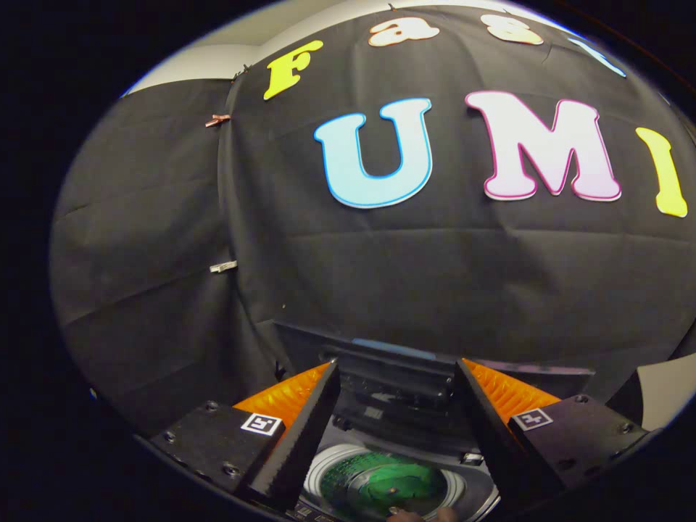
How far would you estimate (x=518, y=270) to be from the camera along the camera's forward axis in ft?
1.404

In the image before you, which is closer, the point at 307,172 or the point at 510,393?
the point at 510,393

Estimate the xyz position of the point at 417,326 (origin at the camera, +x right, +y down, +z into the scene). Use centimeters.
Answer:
(18.1, 20.3, 59.4)

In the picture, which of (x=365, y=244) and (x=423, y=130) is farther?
(x=365, y=244)

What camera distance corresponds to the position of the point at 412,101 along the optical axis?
452mm

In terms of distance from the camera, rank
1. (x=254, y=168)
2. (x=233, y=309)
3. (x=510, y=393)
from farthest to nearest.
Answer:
(x=233, y=309) > (x=254, y=168) > (x=510, y=393)

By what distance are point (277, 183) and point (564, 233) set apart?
0.818 metres

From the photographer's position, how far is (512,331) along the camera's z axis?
458mm

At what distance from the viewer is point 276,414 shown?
0.272ft

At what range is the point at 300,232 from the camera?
71.2 centimetres

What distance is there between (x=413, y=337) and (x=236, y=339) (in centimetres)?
77.2

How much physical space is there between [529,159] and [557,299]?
0.378 m

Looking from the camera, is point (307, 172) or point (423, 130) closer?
point (423, 130)

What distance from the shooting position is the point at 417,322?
59.0 cm

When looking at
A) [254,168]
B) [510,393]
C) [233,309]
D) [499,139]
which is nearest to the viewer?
[510,393]

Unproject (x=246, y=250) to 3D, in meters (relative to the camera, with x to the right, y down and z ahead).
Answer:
(-0.398, -0.049, 0.862)

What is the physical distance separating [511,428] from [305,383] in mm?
108

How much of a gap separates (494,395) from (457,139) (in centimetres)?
55.4

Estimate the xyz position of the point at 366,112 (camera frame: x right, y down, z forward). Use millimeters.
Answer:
(23, -459, 518)

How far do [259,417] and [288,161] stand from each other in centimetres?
76.1

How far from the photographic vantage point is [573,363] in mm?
363

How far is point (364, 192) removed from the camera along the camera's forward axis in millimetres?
578

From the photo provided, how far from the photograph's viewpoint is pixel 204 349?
83.4cm
